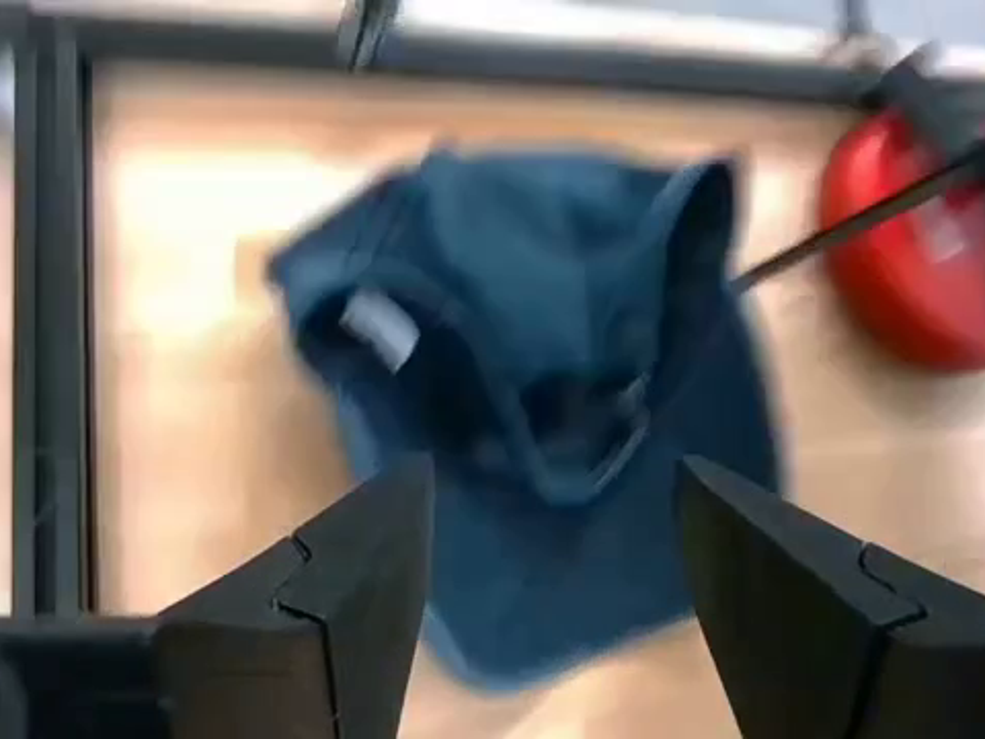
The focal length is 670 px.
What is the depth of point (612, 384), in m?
0.263
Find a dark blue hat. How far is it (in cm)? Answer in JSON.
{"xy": [511, 298], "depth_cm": 25.6}
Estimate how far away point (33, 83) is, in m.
0.225
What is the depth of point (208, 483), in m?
0.238
